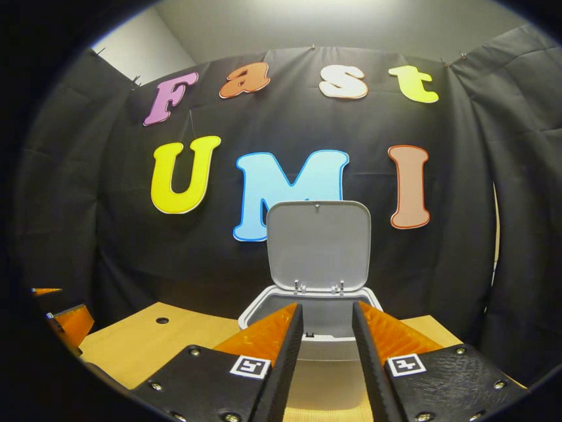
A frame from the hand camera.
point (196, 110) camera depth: 72.0 centimeters
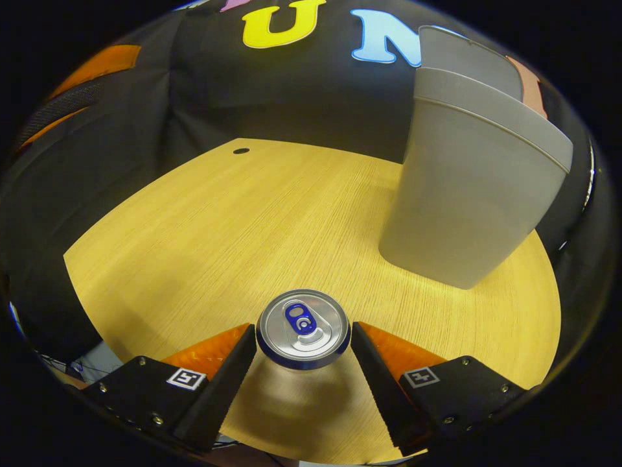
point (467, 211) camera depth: 16.7 centimeters
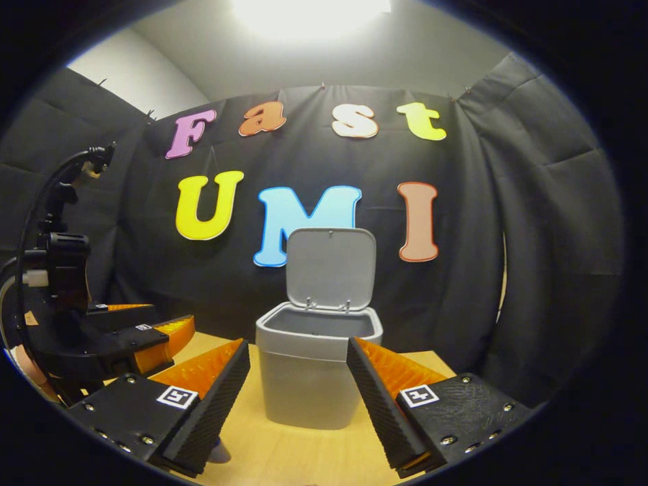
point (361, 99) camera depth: 78.2 centimeters
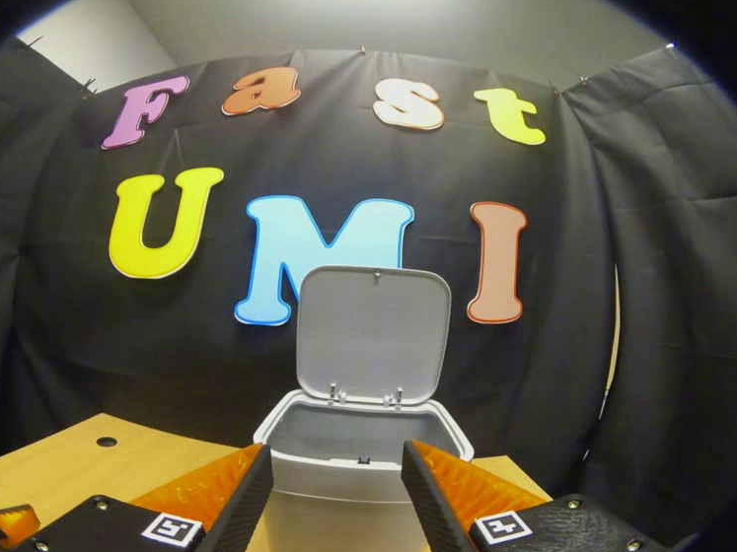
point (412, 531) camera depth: 19.3 centimeters
